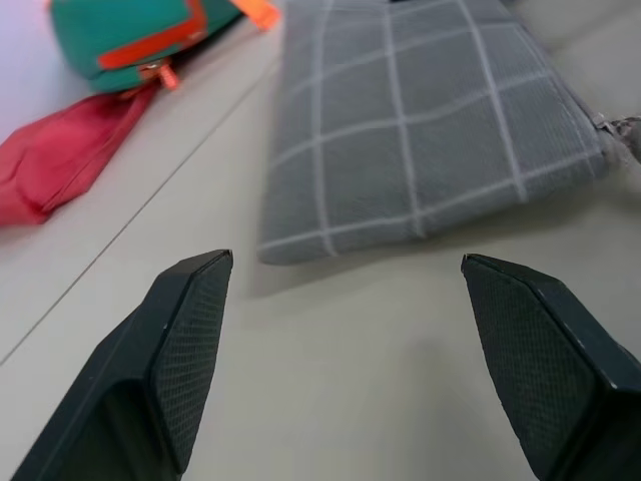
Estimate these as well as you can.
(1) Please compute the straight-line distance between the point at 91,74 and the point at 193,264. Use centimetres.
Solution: 44.4 centimetres
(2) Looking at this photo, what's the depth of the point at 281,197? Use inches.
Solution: 6.7 inches
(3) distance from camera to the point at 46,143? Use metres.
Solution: 0.399 metres
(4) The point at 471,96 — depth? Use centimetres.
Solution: 14.6 centimetres
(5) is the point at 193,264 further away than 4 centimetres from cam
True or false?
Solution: true
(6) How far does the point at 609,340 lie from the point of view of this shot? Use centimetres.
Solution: 6.2 centimetres
